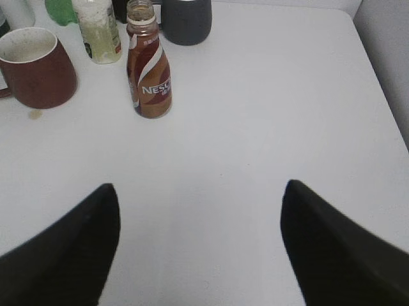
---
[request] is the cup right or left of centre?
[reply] left
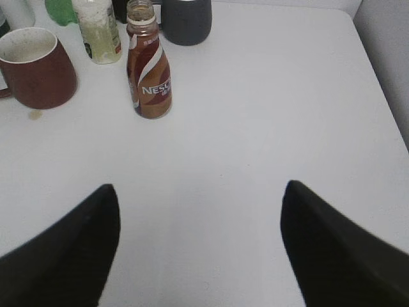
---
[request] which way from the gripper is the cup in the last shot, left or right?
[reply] left
